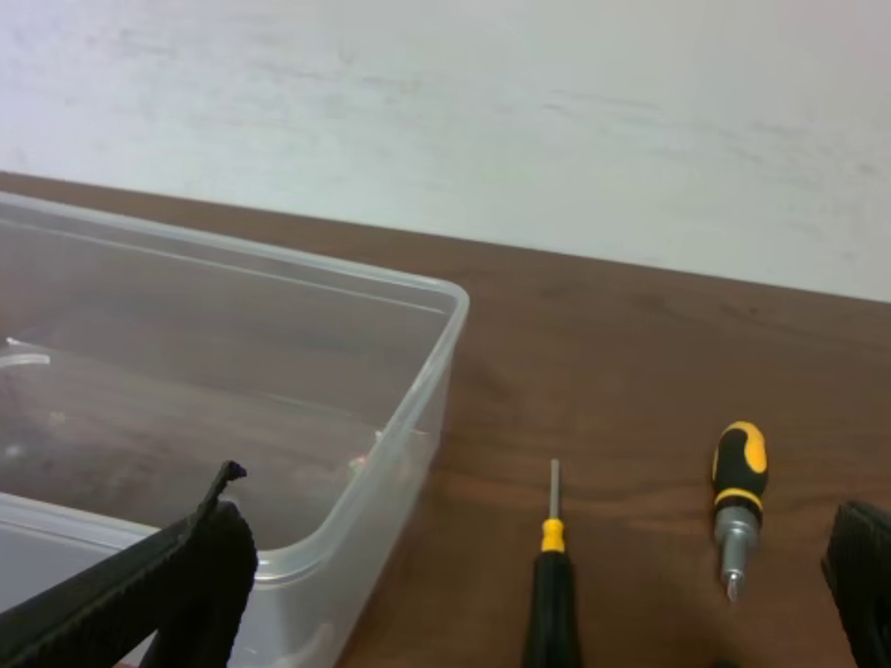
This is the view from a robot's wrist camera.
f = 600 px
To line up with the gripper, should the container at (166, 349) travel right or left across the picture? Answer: right
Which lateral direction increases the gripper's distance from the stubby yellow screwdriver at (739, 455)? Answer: left
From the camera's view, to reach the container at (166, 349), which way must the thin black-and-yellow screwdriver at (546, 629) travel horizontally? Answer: left
